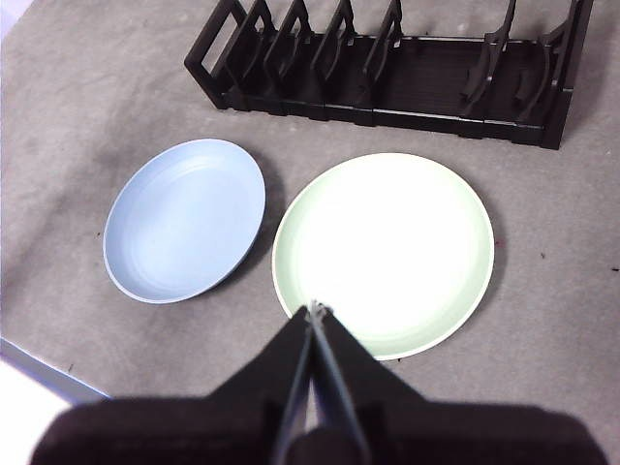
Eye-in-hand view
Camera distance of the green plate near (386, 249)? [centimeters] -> 41.7
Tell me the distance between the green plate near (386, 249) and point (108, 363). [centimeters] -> 31.0
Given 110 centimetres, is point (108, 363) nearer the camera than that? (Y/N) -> Y
